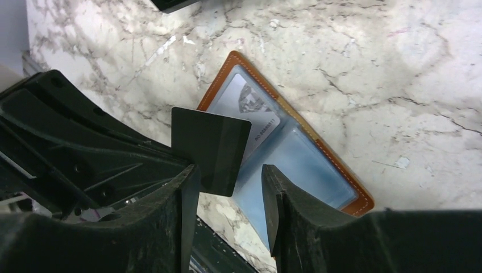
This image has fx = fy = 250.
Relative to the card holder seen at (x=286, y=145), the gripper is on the left.
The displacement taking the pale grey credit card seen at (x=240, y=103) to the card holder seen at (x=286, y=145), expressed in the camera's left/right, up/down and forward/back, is 3.5 centimeters right, 3.3 centimeters down and 1.7 centimeters back.
